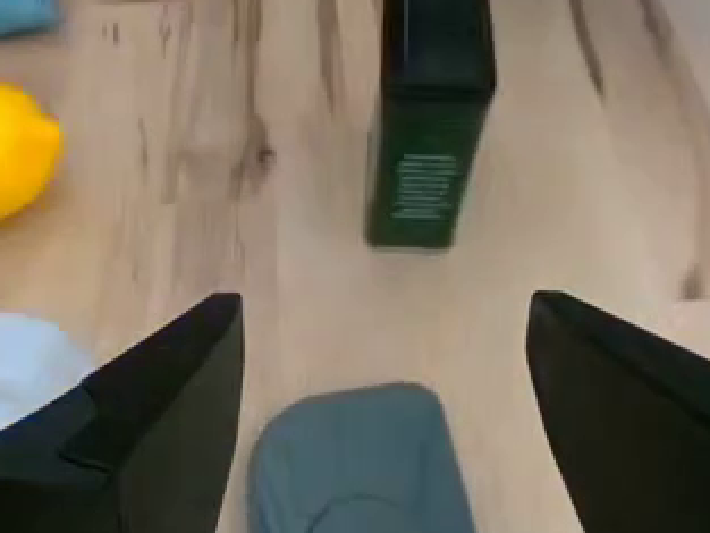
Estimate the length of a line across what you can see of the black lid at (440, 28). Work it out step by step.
True span ≈ 3.1 cm
Edges: (383, 26), (490, 30)
Span in the image = sqrt((490 - 383)^2 + (30 - 26)^2) = 107 px
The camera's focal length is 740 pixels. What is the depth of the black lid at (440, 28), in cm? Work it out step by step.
Depth = focal length * true span / span in the image = 740 * 3.1 / 107 = 21.4 cm
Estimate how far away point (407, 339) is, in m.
0.259
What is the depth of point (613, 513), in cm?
8.1
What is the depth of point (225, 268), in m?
0.274
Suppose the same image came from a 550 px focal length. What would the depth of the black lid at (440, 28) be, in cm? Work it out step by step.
Depth = focal length * true span / span in the image = 550 * 3.1 / 107 = 15.9 cm
